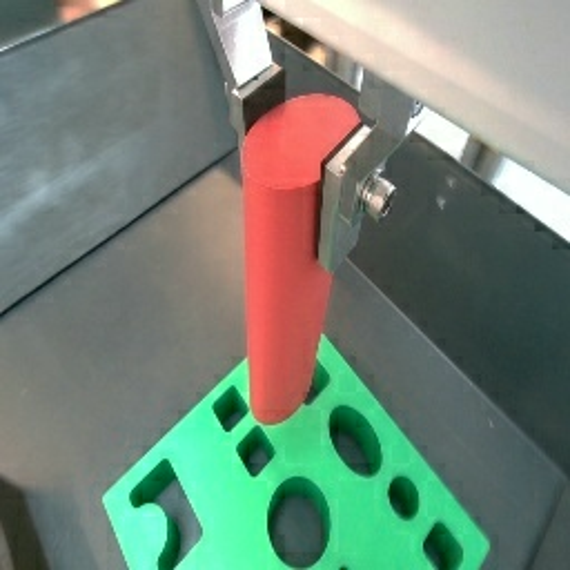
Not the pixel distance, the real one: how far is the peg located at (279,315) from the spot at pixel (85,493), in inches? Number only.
11.8
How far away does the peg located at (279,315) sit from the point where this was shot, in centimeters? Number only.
15.8
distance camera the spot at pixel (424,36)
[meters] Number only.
0.067
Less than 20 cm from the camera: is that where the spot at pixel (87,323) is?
No
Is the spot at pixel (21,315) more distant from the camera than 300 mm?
Yes
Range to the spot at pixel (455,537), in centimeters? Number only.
28.4
